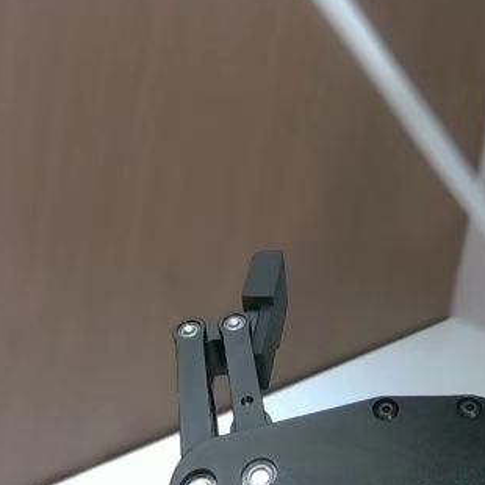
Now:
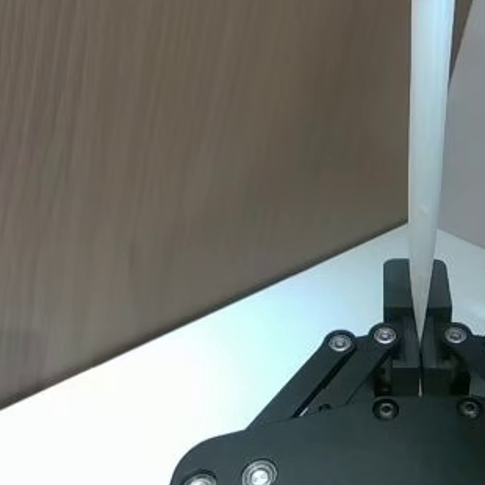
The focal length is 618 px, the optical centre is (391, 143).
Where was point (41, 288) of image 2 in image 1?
[95, 373]
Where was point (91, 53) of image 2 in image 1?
[139, 177]
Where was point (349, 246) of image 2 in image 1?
[383, 344]
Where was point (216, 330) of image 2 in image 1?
hidden
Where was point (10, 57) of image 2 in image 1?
[76, 183]
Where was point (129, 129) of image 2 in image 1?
[169, 236]
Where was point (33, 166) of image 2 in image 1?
[92, 268]
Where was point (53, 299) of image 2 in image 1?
[106, 383]
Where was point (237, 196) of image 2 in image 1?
hidden
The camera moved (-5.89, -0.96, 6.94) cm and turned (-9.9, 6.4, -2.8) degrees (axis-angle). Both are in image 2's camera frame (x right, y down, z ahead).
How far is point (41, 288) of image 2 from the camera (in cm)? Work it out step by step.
In image 1: (95, 373)
Lens distortion: small
Without the rotation = (95, 373) rotated by (9.9, -6.4, 2.8) degrees = (13, 252)
Parallax in y = 252 - 288 = -36 px
Pixels from centre = 252 - 143 = 109 px
Depth = (focal length · move down - pixels from centre · move ahead) / parallax = (618 · (-0.96) - 109 · 6.94) / (-36) = (-593.28 - 756.46) / (-36) = -1349.74 / (-36) = 37.5 cm
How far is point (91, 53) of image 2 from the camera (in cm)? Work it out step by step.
In image 1: (139, 177)
Lens distortion: small
Without the rotation = (139, 177) rotated by (9.9, -6.4, 2.8) degrees = (53, 54)
Parallax in x = 53 - 91 = -38 px
Pixels from centre = 53 - 391 = -338 px
Depth = (focal length · move right - pixels from centre · move ahead) / parallax = (618 · (-5.89) - (-338) · 6.94) / (-38) = (-3640.02 - (-2345.72)) / (-38) = -1294.3 / (-38) = 34.1 cm
